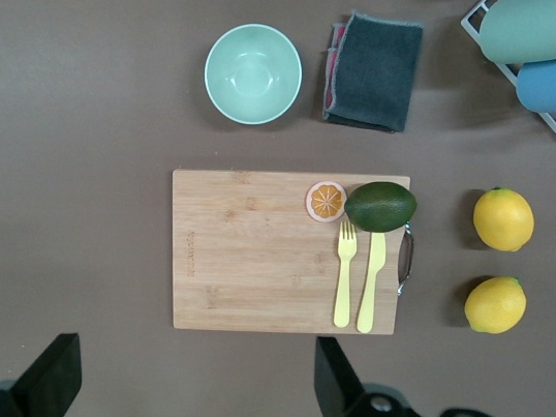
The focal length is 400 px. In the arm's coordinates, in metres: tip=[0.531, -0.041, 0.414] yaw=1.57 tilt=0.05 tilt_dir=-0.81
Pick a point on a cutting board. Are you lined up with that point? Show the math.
Cutting board: pixel (287, 251)
Where the gripper would land: (228, 199)
Offset right in the picture ~ 0.084 m
Offset up in the picture ~ -0.077 m
Picture right, in the arm's axes = (cos(yaw), sin(yaw)) = (cos(1.57), sin(1.57)) = (0.001, 1.000)
Picture up, in the arm's axes = (-sin(yaw), cos(yaw)) = (-1.000, 0.001)
Move = offset right * picture right + offset up * picture up = 0.084 * (0.001, 1.000) + (-0.077) * (-1.000, 0.001) = (0.077, 0.084) m
Target = tip + move = (0.531, -0.041) + (0.077, 0.084) = (0.608, 0.043) m
Distance to move = sqrt(0.077**2 + 0.084**2) = 0.114 m
Lined up (within 0.02 m)? 0.114 >= 0.02, so no
